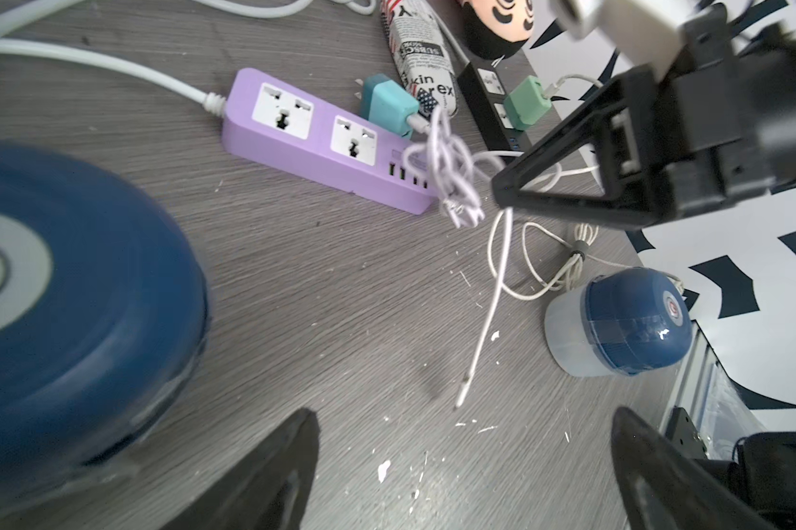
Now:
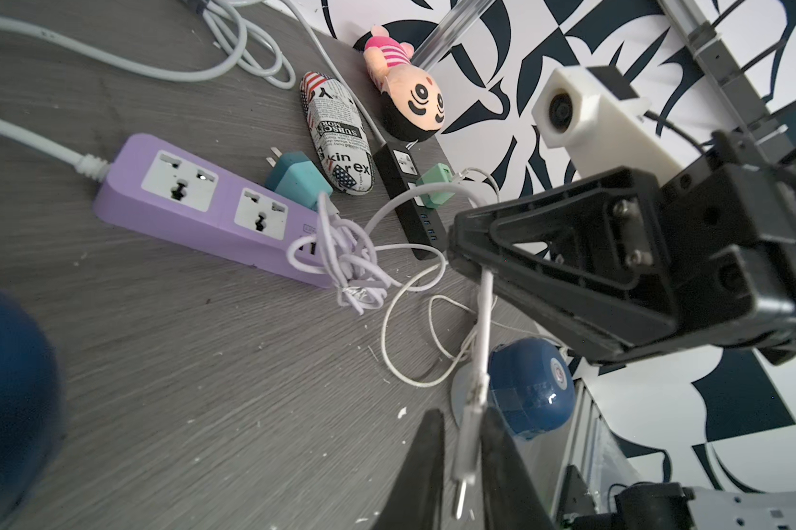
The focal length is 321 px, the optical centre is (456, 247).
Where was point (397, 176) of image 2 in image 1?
[483, 97]
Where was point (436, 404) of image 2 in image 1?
[528, 331]
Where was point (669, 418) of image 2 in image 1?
out of view
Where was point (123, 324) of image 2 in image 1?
[256, 241]
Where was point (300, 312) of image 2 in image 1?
[395, 237]
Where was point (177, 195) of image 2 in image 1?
[281, 125]
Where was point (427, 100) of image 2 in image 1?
[514, 2]
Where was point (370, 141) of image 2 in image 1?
[453, 60]
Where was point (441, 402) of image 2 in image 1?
[533, 330]
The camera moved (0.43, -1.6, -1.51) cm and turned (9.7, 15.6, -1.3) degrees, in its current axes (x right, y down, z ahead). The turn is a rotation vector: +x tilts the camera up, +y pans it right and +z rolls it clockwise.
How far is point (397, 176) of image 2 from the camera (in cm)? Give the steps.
Match in image 1: (483, 97)
Lens distortion: small, but non-square pixels can throw off triangulation
Depth ≈ 43.9 cm
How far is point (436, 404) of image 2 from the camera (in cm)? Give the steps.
Match in image 1: (528, 331)
Lens distortion: small, but non-square pixels can throw off triangulation
Depth ≈ 33.8 cm
